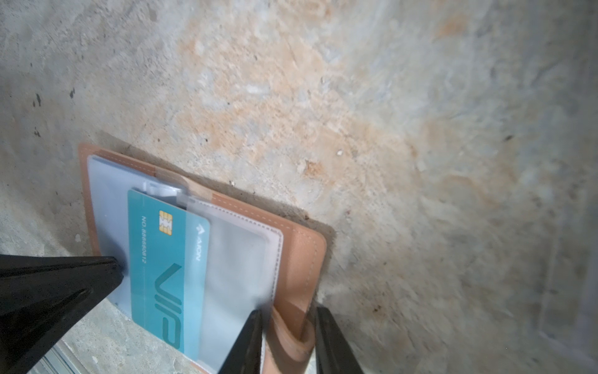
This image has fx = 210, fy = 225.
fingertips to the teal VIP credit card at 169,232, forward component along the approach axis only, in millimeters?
Approximately 33 mm.
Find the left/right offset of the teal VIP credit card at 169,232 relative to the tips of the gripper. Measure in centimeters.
Roughly 6.8 cm left.
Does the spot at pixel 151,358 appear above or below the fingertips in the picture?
The spot at pixel 151,358 appears below the fingertips in the picture.
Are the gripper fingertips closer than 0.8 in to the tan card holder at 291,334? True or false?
True.
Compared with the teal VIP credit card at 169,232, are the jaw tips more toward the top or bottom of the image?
The jaw tips are closer to the bottom edge than the teal VIP credit card at 169,232.
